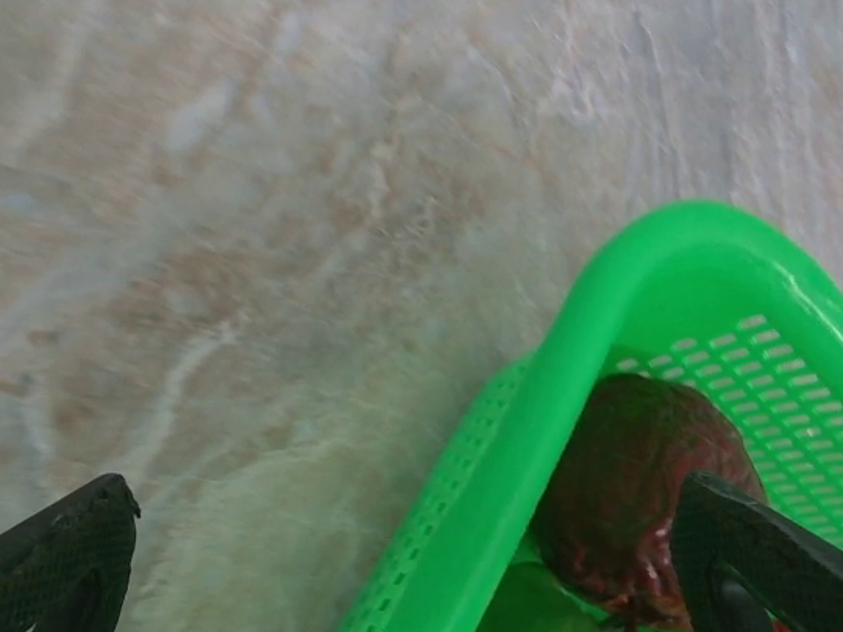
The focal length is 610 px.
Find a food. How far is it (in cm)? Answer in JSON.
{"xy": [645, 433], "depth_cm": 18.7}
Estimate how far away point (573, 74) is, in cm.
30.4
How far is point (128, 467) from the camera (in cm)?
17.6
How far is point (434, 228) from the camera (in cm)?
24.4
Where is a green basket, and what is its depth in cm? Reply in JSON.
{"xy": [701, 300], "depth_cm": 18.8}
